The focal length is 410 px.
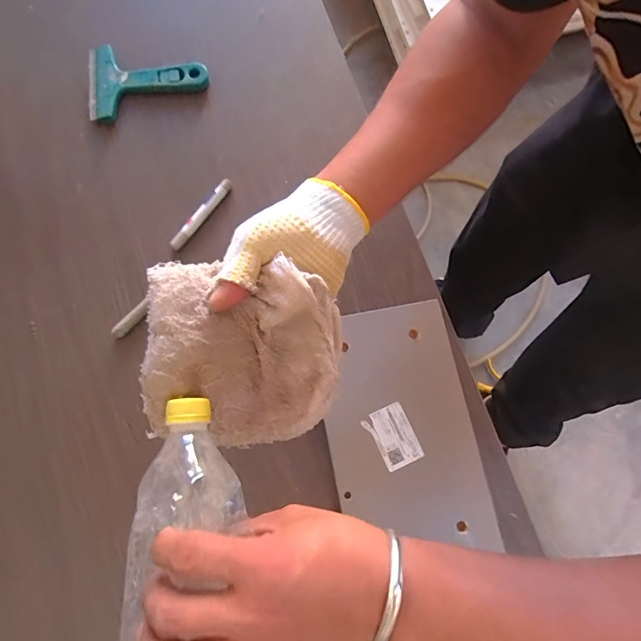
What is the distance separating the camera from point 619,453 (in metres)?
1.080

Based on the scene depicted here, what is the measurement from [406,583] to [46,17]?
76.2 centimetres

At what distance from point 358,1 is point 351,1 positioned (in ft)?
0.074

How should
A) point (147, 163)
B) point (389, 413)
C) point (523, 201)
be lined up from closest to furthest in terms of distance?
point (389, 413)
point (147, 163)
point (523, 201)

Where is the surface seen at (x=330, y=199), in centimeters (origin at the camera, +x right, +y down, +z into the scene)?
(0.7, -9.7, 33.0)

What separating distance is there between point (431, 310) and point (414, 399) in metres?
0.100

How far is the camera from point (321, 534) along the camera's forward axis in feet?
0.780

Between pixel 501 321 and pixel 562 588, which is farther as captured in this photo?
pixel 501 321

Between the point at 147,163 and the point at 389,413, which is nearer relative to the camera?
the point at 389,413

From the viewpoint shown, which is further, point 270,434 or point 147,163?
point 147,163

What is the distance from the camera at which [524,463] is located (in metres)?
1.046

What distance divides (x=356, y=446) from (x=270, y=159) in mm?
358

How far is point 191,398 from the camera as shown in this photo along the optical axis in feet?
0.956

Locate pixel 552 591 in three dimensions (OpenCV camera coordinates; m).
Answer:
(0.123, 0.145, 0.220)

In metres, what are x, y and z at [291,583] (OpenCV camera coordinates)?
(-0.015, 0.137, 0.213)

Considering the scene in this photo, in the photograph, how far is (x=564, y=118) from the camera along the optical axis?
1.766ft

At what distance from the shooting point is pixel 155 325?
29.0 centimetres

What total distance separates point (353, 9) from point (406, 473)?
4.521 ft

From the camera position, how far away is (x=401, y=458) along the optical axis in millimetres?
418

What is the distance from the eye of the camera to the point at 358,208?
33.9cm

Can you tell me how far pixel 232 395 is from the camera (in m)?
0.318

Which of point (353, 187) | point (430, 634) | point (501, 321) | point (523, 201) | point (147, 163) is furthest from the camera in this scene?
point (501, 321)

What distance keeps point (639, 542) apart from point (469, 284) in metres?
0.875
